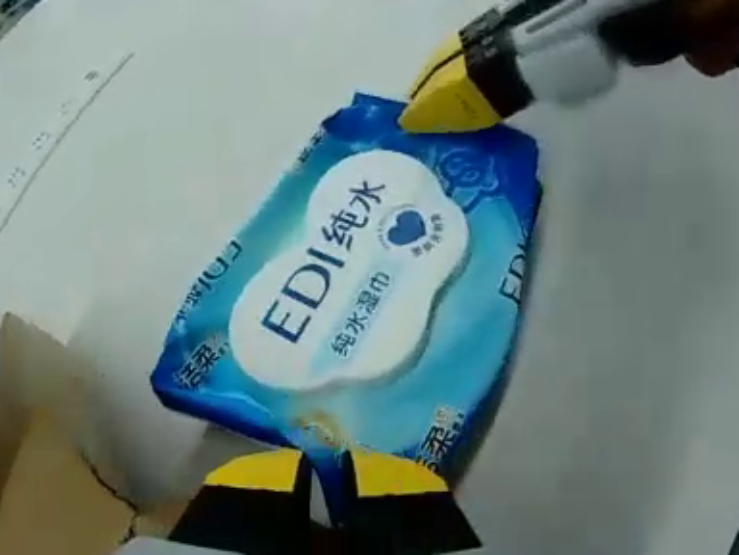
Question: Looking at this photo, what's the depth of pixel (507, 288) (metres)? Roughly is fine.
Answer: 0.14m.

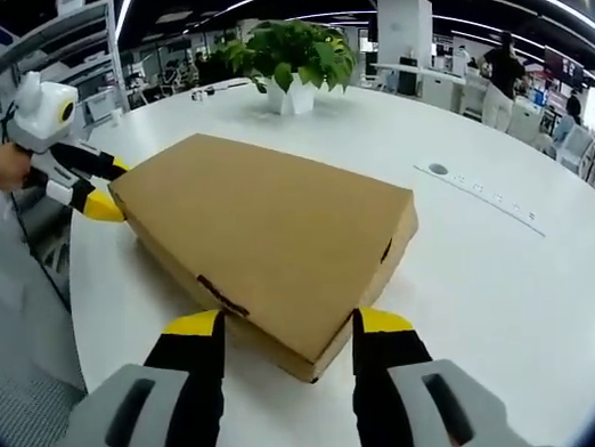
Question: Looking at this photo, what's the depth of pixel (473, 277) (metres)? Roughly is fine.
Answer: 0.21m.

